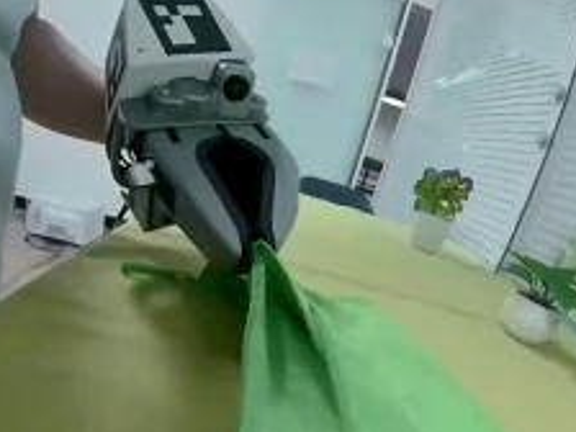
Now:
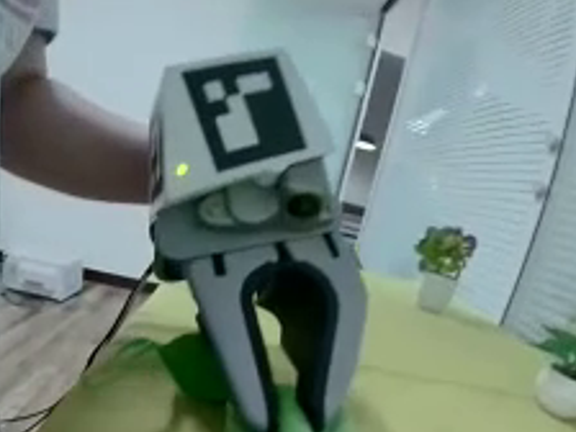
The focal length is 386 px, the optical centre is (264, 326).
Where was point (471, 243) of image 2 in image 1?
[468, 185]
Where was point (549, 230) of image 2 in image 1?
[549, 179]
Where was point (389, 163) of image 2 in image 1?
[410, 117]
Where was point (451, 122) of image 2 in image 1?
[472, 75]
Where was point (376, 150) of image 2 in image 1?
[401, 105]
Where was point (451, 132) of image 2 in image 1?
[469, 84]
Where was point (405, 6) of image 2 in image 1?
out of view
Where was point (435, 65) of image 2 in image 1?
[460, 18]
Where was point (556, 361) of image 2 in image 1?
[523, 287]
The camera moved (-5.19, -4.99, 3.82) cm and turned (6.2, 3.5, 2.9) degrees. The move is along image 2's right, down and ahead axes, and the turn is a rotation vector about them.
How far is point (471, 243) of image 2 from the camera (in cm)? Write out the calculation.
In image 1: (468, 185)
Lens distortion: too large to triangulate
Depth by eye ~ 62.0 cm
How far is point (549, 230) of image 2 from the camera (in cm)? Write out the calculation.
In image 1: (549, 179)
Lens distortion: too large to triangulate
Depth by eye ~ 61.4 cm
